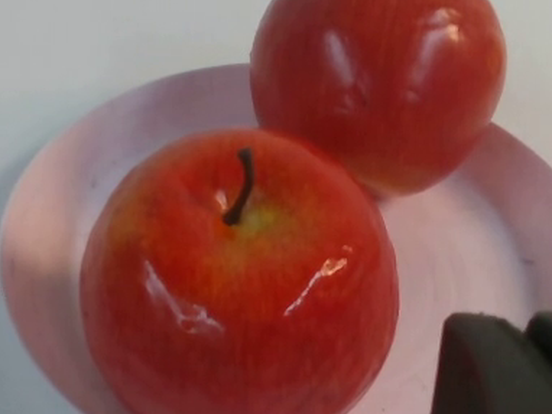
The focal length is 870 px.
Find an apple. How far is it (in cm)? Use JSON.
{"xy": [237, 273], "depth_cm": 18.9}
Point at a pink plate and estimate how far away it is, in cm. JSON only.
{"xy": [502, 241], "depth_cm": 28.9}
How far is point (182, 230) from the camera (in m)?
0.194
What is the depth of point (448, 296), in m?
0.274
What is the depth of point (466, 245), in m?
0.289
